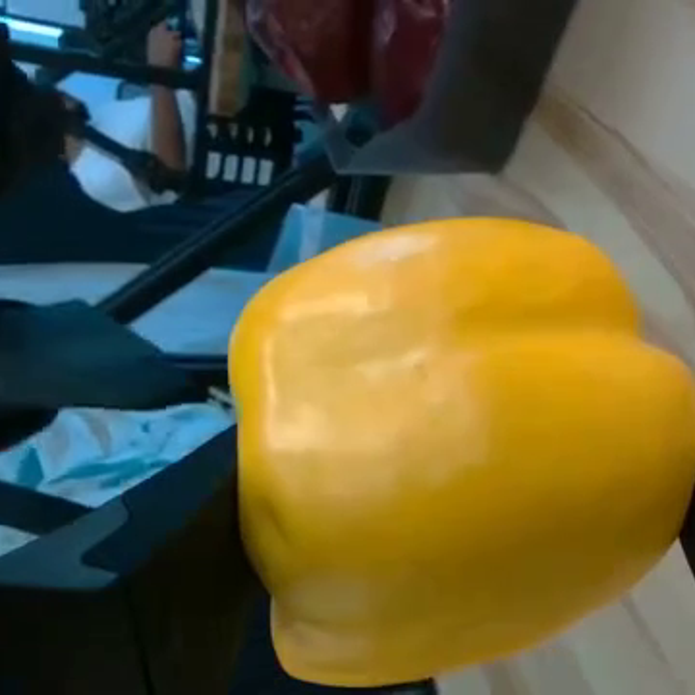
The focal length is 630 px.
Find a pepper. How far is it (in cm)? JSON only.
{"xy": [456, 444], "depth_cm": 8.3}
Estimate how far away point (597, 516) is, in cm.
8.9
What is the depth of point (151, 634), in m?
0.07
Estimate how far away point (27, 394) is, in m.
0.15
